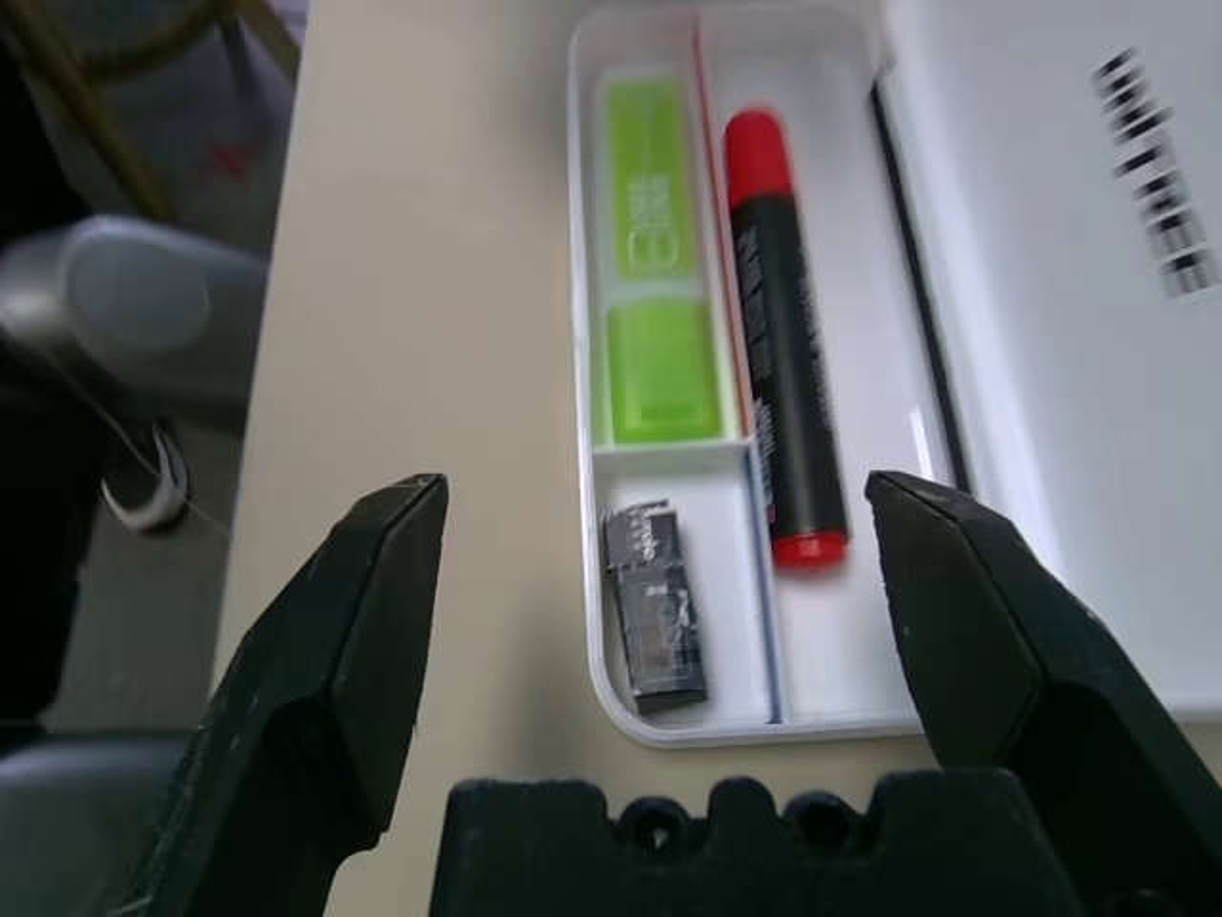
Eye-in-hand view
**Question:** What's the real length of the block, longest dimension? Reply in plain English.
**Answer:** 4.0 cm, roughly.

**Question:** I need the width of the block. Reply in plain English.
**Answer:** Probably around 1.5 cm.

